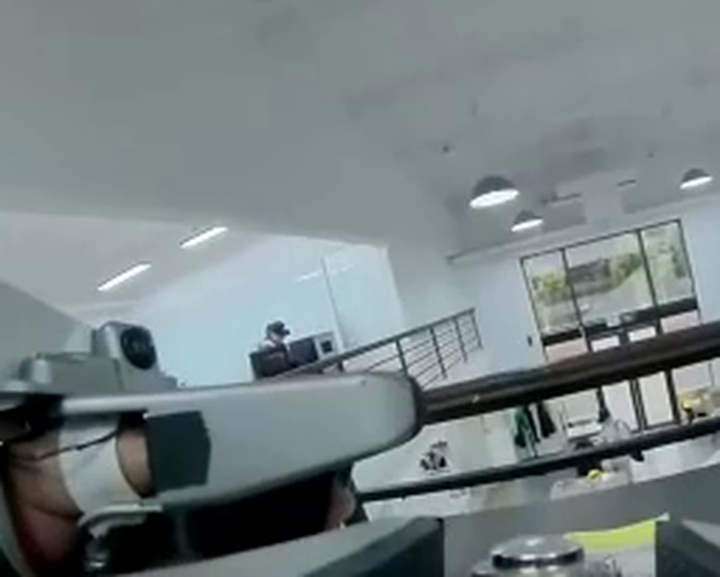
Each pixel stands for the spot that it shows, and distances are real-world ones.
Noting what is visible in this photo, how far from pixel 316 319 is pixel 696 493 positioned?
5.159m

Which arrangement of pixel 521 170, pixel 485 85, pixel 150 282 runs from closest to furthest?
pixel 485 85, pixel 521 170, pixel 150 282

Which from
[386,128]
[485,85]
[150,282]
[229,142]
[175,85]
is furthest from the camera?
[150,282]

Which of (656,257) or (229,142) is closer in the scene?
(229,142)

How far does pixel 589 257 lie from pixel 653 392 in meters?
3.128

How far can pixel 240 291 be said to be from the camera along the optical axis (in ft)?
19.502

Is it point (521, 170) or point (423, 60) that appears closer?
point (423, 60)

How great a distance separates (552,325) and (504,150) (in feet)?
9.523

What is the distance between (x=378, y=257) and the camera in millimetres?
5308

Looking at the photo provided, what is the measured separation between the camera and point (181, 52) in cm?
276.2

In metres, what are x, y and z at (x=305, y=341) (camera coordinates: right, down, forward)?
(-0.548, 0.521, 4.413)

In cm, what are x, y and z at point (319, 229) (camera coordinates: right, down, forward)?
(-38.1, -53.7, 409.9)

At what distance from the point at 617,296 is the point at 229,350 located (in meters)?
5.785

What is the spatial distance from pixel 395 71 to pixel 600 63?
2.079 metres

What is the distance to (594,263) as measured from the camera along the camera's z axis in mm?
5944

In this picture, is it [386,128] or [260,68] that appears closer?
[260,68]

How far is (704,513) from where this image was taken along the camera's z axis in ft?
1.546

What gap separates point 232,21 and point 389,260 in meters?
3.027

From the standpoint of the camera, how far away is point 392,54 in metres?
3.463

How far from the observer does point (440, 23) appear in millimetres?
3128

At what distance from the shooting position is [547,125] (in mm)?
4680

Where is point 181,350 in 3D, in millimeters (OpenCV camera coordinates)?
(-2530, 828, 6281)

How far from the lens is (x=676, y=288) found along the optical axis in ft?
17.846
